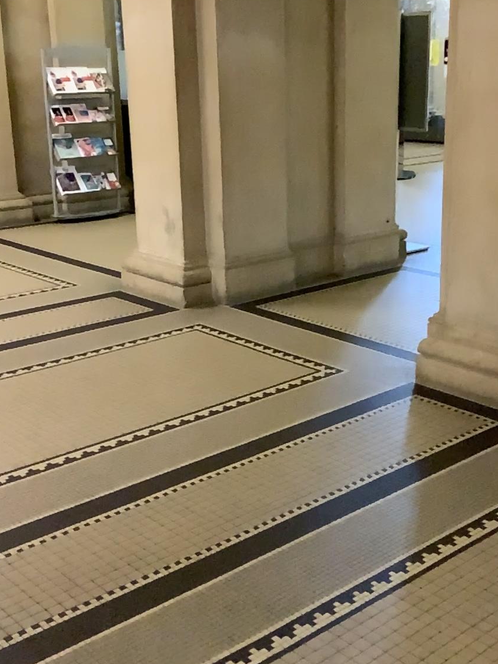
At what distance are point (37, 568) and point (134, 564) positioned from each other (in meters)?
0.30

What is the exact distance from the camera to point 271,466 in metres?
3.63

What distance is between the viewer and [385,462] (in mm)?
3629

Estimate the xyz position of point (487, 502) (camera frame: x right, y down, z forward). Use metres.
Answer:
(0.84, 0.60, 3.27)

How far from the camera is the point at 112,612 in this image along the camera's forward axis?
8.86 feet

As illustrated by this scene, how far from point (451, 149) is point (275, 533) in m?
2.00

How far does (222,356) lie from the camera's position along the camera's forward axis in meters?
4.89

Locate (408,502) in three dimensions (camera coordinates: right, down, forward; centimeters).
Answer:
(56, 60, 330)

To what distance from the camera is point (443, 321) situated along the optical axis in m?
4.41

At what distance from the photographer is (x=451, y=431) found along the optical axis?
391cm

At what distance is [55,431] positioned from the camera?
401 centimetres

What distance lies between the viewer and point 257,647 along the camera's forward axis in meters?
2.51

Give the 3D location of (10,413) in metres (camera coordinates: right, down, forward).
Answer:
(-1.05, 0.36, 4.21)

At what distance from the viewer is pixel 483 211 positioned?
160 inches
